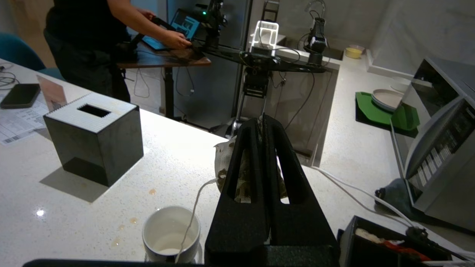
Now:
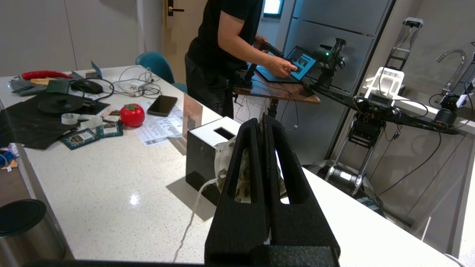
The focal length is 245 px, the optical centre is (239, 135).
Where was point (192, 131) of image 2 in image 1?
[49, 114]
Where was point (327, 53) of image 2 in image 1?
[204, 13]
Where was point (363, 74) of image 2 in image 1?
[247, 30]
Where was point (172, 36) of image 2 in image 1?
[27, 10]
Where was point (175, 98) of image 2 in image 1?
[37, 85]
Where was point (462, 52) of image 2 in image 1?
[322, 0]
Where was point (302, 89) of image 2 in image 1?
[192, 52]
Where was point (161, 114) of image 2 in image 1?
[22, 105]
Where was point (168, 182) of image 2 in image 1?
[43, 177]
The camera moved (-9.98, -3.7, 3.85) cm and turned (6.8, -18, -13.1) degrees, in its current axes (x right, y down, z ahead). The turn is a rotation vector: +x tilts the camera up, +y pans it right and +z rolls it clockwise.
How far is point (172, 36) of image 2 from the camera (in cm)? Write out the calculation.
Match in image 1: (27, 10)
Lens distortion: small
Without the rotation = (27, 10) rotated by (-6.8, 18, 13.1) degrees = (164, 34)
Parallax in x = 164 - 172 = -8 px, too small to triangulate
Estimated depth ≈ 248.6 cm
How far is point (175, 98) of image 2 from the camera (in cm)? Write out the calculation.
Match in image 1: (37, 85)
Lens distortion: small
Without the rotation = (37, 85) rotated by (-6.8, 18, 13.1) degrees = (155, 92)
Parallax in x = 155 - 175 = -20 px
Pixels from centre = 155 - 239 = -84 px
Depth = (focal length × move right - pixels from centre × move ahead) / parallax = (245 × (-9.98) - (-84) × 3.85) / (-20) = (-2445.1 - (-323.4)) / (-20) = -2121.7 / (-20) = 106.1 cm
